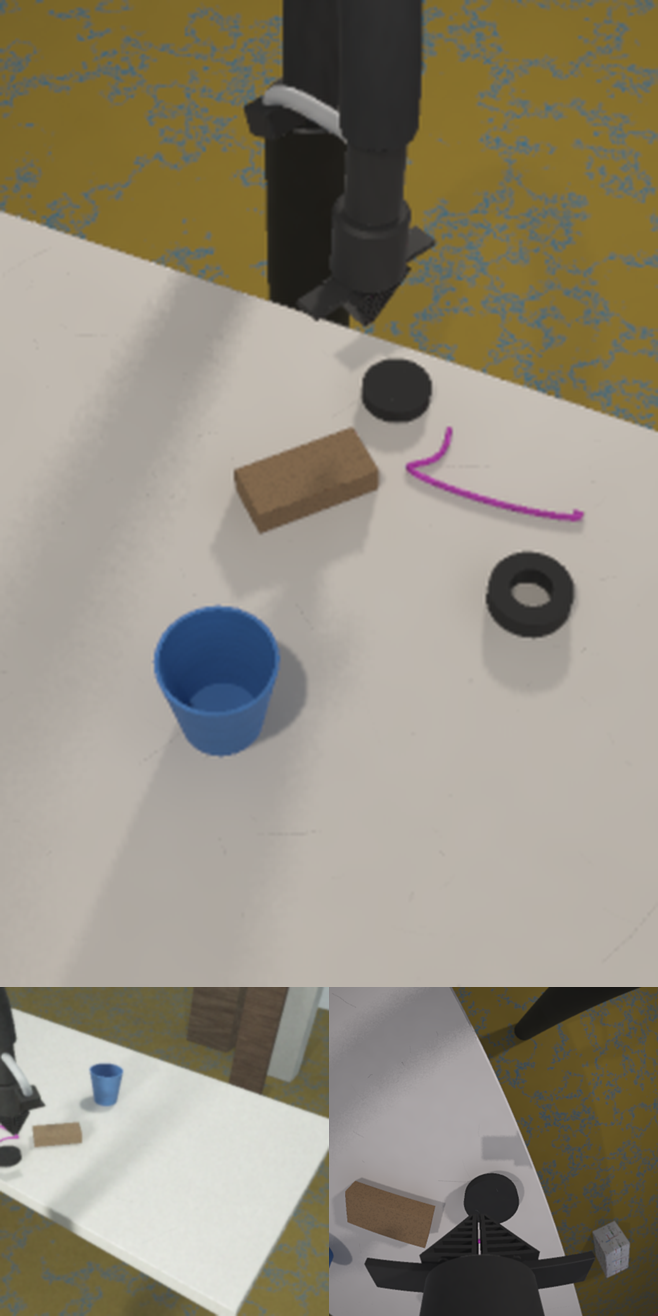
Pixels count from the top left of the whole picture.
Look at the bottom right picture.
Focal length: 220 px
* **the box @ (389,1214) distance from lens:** 20.6 centimeters
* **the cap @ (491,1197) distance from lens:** 21.6 centimeters
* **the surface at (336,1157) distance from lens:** 20.7 centimeters
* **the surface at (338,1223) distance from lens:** 24.4 centimeters
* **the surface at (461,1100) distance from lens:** 19.2 centimeters
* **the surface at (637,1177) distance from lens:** 119.4 centimeters
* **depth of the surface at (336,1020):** 15.1 centimeters
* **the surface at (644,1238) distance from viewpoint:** 143.9 centimeters
